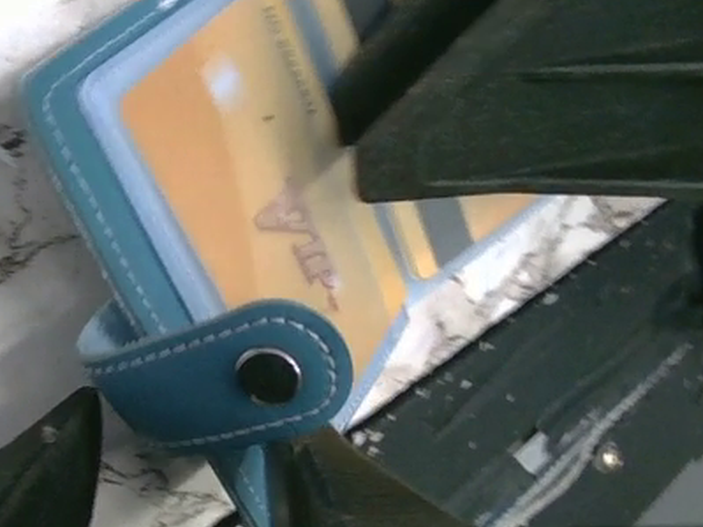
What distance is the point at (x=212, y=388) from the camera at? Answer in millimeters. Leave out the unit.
118
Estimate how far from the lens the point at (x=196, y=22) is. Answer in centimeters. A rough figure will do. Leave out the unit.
14
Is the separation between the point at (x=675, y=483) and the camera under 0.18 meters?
no
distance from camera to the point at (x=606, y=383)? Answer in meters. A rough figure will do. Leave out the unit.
0.30
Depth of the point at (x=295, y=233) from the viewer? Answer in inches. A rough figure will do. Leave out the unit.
6
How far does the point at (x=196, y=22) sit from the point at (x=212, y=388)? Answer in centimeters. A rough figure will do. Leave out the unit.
7
